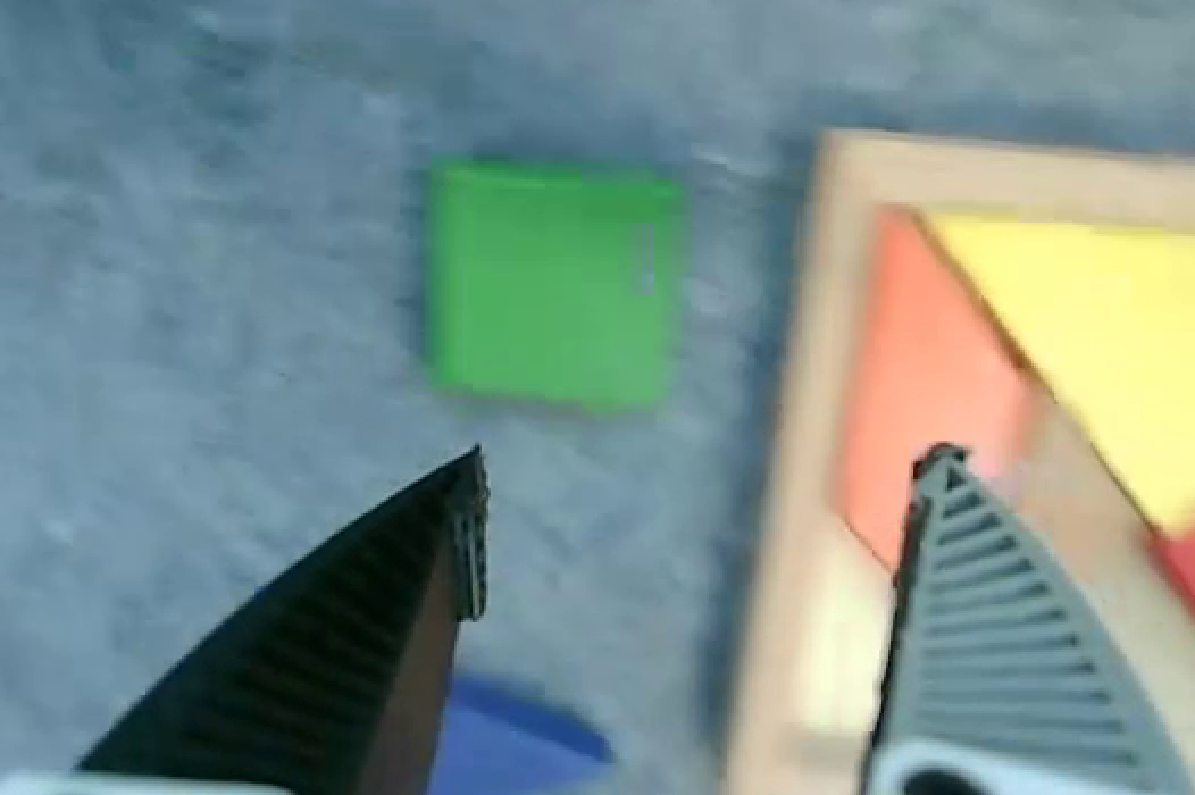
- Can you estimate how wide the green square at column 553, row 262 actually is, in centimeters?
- about 3.7 cm
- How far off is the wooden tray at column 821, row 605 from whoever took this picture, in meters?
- about 0.180 m
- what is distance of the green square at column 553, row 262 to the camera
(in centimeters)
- about 15.0 cm
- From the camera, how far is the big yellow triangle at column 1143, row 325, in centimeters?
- about 15.4 cm
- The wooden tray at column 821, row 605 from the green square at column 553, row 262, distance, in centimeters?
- about 8.0 cm
